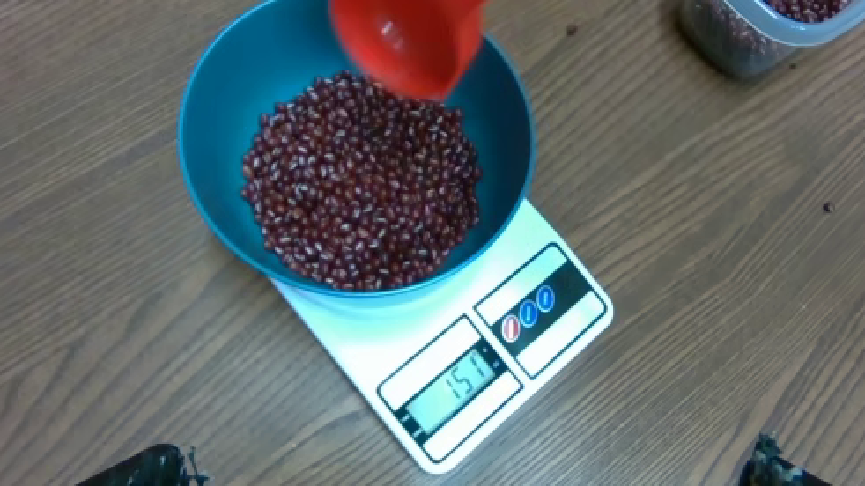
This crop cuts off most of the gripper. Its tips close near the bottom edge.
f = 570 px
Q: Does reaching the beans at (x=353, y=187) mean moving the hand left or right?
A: left
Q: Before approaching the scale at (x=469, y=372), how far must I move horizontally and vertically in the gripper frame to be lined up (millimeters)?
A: 1 mm left, 122 mm down
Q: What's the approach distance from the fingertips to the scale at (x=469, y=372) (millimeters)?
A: 201 mm
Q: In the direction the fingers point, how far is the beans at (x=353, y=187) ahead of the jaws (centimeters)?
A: 23 cm
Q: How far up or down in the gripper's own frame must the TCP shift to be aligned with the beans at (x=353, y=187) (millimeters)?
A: 21 mm down
